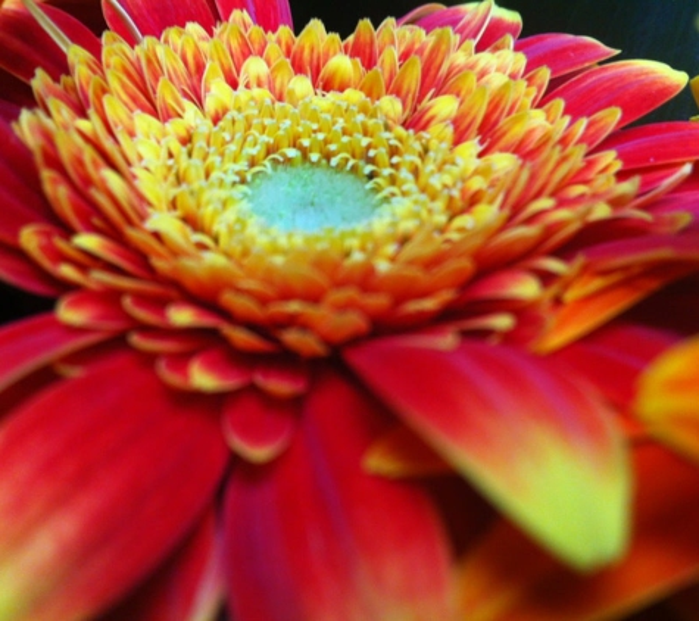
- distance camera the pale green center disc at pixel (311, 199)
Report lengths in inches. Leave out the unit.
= 4.5
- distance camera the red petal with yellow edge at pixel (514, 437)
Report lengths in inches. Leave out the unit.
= 3.0
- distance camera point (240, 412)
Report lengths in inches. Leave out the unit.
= 3.4
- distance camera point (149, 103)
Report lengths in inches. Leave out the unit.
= 4.3
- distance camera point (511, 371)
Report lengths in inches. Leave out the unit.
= 3.2
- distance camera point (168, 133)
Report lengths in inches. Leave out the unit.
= 4.3
